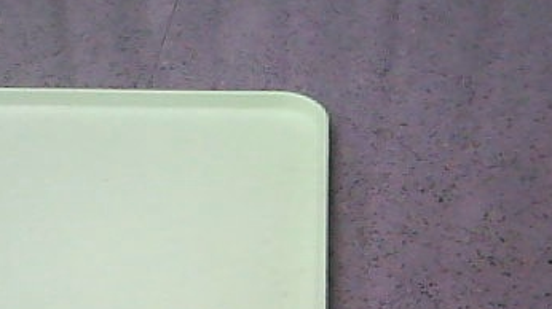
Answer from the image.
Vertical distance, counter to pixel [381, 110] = 0.000 m.
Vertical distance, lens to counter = 0.271 m.
